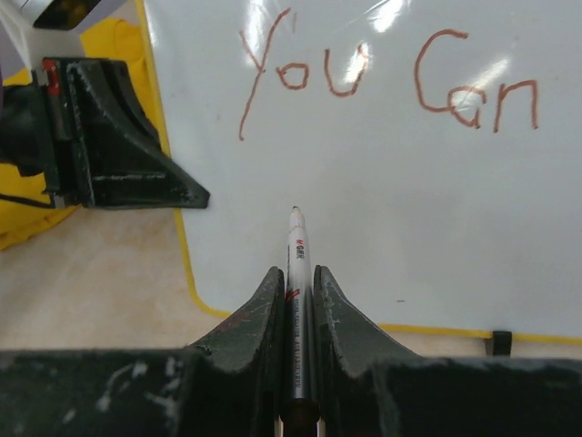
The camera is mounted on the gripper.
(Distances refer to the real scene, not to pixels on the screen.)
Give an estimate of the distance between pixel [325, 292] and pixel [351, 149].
6.4 inches
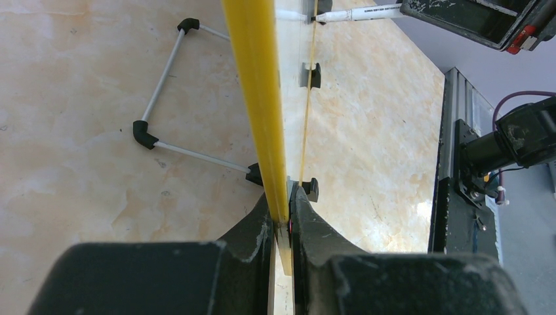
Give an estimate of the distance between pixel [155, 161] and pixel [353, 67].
13.5 inches
